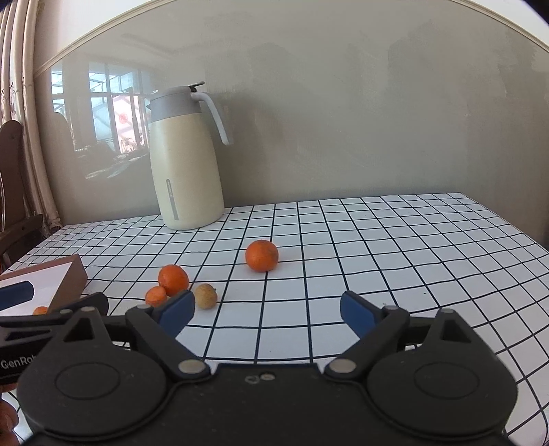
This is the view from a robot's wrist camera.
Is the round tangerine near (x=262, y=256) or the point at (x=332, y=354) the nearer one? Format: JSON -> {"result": "point at (x=332, y=354)"}
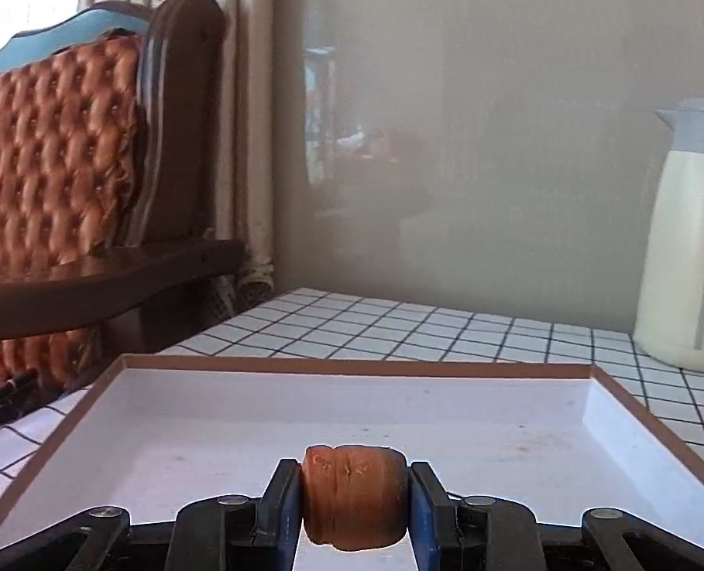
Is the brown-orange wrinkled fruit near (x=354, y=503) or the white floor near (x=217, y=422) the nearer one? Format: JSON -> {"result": "brown-orange wrinkled fruit"}
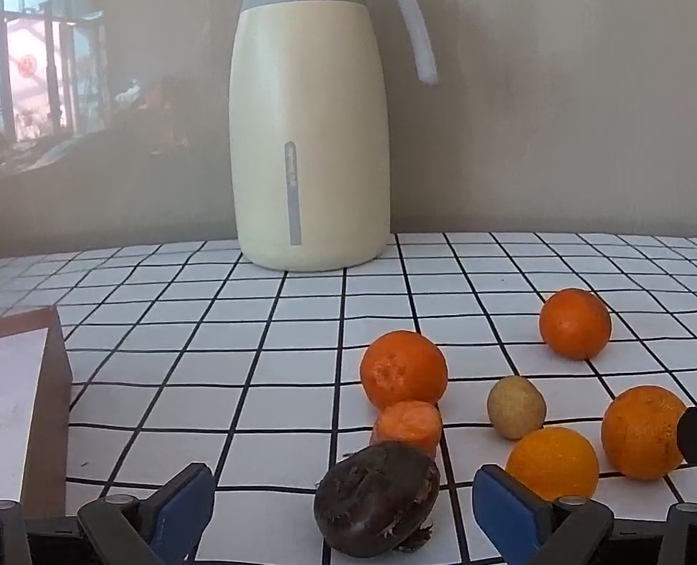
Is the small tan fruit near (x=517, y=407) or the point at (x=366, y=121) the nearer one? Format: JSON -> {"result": "small tan fruit near (x=517, y=407)"}
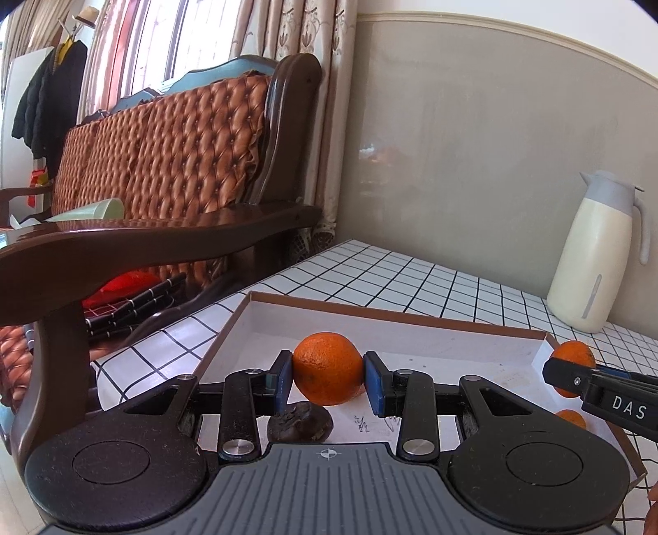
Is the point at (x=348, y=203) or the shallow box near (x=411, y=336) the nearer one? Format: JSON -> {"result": "shallow box near (x=411, y=336)"}
